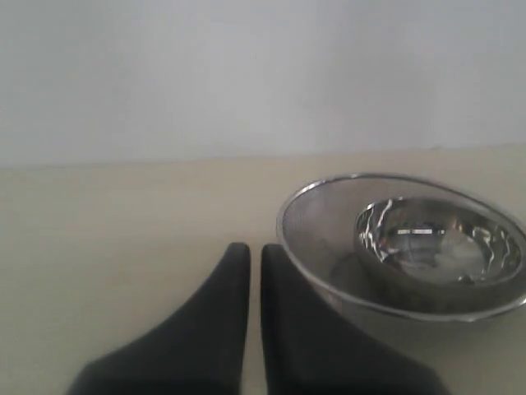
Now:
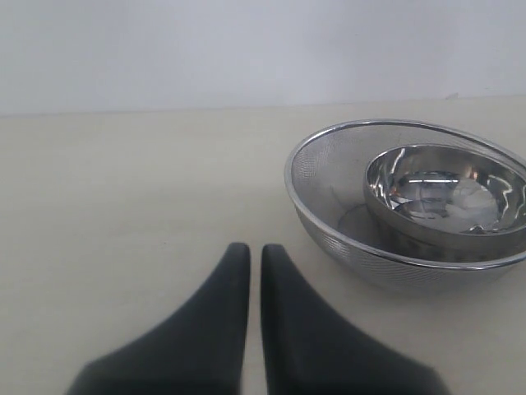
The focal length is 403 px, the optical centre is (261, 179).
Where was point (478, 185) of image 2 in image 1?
[464, 236]
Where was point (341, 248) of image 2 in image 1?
[332, 300]
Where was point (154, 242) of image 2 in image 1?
[145, 296]
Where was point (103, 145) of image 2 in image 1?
[97, 197]
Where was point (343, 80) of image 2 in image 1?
[332, 133]
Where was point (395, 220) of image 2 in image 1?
[384, 271]
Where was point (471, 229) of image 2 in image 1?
[459, 278]
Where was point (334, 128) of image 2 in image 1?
[323, 181]
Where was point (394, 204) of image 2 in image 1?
[384, 254]
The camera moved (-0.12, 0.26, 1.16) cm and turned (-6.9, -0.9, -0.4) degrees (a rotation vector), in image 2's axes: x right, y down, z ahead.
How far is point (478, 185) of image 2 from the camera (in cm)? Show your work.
In image 1: (464, 236)
Lens distortion: small
With the camera's turn undone = (464, 236) rotated by (6.9, 0.9, 0.4) degrees = (470, 189)
Disparity in x = 470 - 478 = -8 px, too small to triangulate
Estimated depth ≈ 37.2 cm
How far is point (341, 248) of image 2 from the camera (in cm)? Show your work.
In image 1: (332, 300)
Lens distortion: small
With the camera's turn undone = (332, 300) rotated by (6.9, 0.9, 0.4) degrees = (336, 249)
Disparity in x = 336 - 341 = -5 px, too small to triangulate
Estimated depth ≈ 29.6 cm
